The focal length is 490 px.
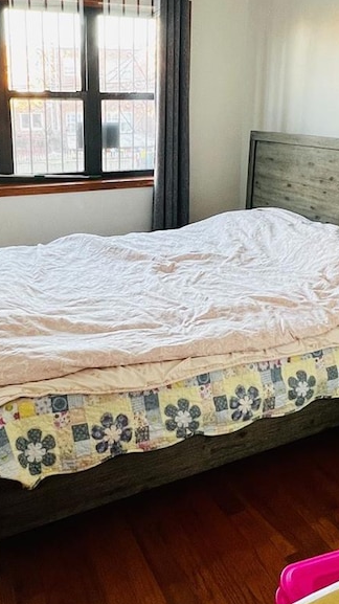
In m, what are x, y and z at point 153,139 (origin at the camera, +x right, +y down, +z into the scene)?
(-0.13, -1.27, 3.66)

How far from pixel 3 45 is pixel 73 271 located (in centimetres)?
174

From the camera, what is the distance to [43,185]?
340 cm

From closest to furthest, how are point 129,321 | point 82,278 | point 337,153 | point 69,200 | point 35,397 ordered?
point 35,397
point 129,321
point 82,278
point 337,153
point 69,200

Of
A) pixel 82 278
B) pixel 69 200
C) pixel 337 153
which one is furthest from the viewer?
pixel 69 200

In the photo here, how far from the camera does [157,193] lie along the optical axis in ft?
11.8

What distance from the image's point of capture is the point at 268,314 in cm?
204

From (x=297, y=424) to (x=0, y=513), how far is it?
1137 millimetres

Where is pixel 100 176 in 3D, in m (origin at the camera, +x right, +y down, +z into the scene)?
(-0.52, -0.97, 3.62)

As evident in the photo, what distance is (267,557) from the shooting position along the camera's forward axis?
1772mm

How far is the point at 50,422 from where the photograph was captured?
1.55m

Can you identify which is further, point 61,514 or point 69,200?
point 69,200

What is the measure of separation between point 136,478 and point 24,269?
1177 millimetres

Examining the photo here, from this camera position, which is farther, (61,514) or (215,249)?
(215,249)

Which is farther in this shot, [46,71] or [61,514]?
[46,71]

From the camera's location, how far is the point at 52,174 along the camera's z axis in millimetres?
3500

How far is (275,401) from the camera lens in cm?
189

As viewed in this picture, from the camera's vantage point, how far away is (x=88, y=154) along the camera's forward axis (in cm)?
354

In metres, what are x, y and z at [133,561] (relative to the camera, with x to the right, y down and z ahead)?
(-0.12, 0.81, 1.74)

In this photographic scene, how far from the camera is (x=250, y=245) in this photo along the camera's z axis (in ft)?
9.50

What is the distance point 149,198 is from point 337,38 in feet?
5.61

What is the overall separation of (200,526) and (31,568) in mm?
574

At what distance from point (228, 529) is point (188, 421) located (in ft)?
1.41
